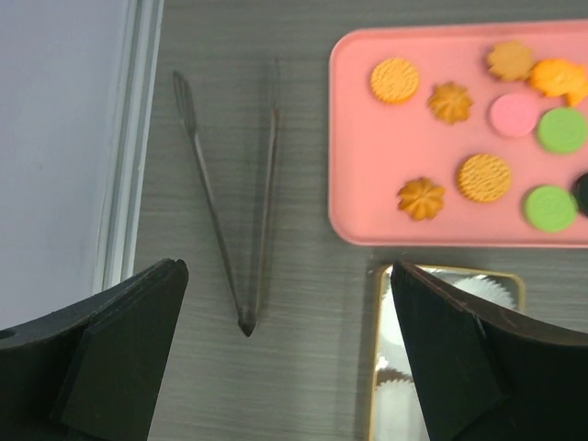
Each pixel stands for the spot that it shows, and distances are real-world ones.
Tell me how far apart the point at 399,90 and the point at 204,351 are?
0.32 metres

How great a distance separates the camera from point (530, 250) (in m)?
0.34

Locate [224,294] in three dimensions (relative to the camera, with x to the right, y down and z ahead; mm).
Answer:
(-71, 72, 362)

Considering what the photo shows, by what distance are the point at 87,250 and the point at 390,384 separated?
0.34 metres

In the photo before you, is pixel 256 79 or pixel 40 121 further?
pixel 256 79

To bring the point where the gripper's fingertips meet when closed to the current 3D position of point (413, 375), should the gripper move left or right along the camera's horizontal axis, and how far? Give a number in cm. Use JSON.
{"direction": "right", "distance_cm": 4.5}

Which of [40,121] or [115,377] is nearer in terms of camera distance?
[115,377]

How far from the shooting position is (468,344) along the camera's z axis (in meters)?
0.09

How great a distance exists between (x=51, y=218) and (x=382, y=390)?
350 millimetres

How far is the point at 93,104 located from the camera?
1.275 feet

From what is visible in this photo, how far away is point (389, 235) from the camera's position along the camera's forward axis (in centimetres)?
35.1

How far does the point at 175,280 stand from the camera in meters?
0.14

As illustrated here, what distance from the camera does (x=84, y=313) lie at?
8.7cm

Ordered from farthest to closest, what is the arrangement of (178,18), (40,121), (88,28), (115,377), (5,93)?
1. (178,18)
2. (88,28)
3. (40,121)
4. (5,93)
5. (115,377)

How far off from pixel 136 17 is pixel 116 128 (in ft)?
0.44

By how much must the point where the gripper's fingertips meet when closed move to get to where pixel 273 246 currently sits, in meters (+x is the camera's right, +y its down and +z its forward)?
(-0.018, 0.006, 0.214)

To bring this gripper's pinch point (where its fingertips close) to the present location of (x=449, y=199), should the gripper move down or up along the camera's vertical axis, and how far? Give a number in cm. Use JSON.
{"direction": "up", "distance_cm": 4.0}

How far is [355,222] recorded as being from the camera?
1.167ft

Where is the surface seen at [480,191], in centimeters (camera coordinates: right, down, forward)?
(17.4, -2.9, 33.7)

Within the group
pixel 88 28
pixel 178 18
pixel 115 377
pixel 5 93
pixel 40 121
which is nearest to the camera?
pixel 115 377

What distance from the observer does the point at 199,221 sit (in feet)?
1.23

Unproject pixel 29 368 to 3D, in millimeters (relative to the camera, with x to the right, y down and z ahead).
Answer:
(-45, 25, 61)

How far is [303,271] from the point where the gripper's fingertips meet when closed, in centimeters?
21.1

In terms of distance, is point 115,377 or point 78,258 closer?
point 115,377

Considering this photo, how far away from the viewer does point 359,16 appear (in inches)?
14.99

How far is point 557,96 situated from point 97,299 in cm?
42.1

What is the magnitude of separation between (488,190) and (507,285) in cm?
9.0
